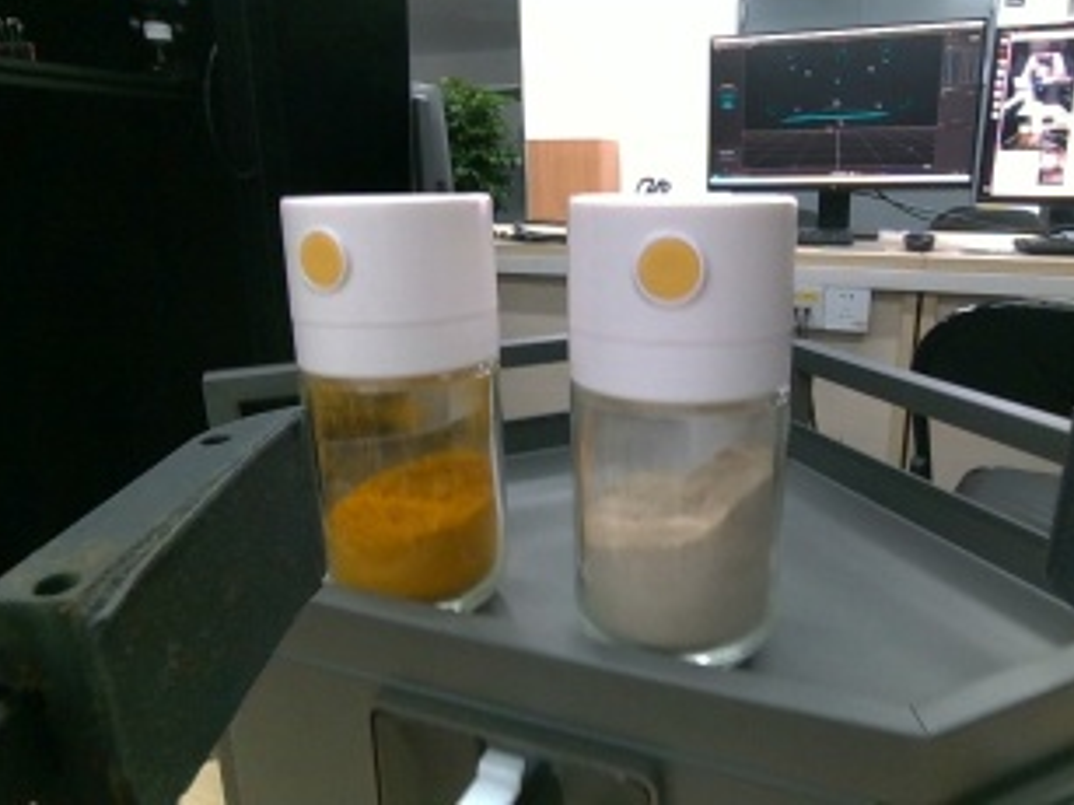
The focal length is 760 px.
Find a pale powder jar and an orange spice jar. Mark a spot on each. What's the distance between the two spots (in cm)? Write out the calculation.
Pale powder jar: pixel (680, 425), depth: about 20.4 cm
Orange spice jar: pixel (397, 400), depth: about 22.7 cm
Offset across the image: about 8.3 cm
Depth offset = 22.7 - 20.4 = 2.3 cm
Distance = sqrt(offset across the image^2 + depth offset^2) = sqrt(8.3^2 + 2.3^2) = 8.6 cm
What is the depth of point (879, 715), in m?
0.155
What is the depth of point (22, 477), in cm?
129.3
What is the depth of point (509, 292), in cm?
176.5
